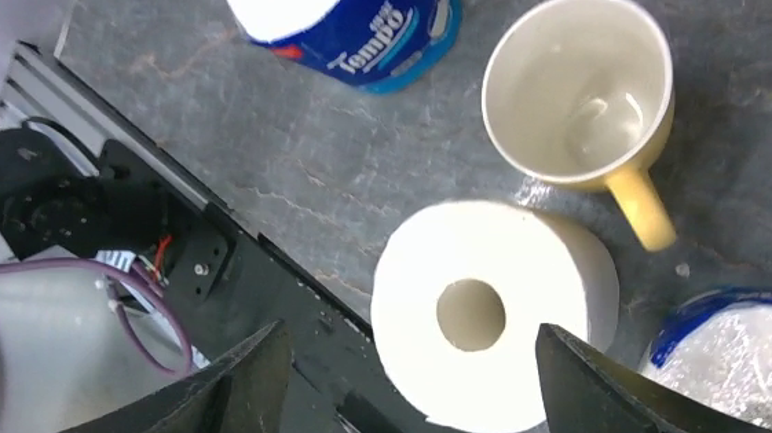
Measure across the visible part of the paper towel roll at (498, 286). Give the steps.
Actual size ≈ 10.6 cm
Edge pixels: (463, 428), (518, 208)
Size in the image = √((518 - 463)² + (428 - 208)²) = 227 px
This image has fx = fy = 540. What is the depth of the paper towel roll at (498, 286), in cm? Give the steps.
Distance from the camera = focal length · actual size / size in the image = 540 · 10.6 / 227 = 25.2 cm
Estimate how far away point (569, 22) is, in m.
0.24
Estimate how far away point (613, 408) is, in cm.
9.1
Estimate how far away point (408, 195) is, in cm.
38.1
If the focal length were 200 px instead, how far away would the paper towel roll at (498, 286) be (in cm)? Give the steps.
Distance from the camera = focal length · actual size / size in the image = 200 · 10.6 / 227 = 9.3 cm
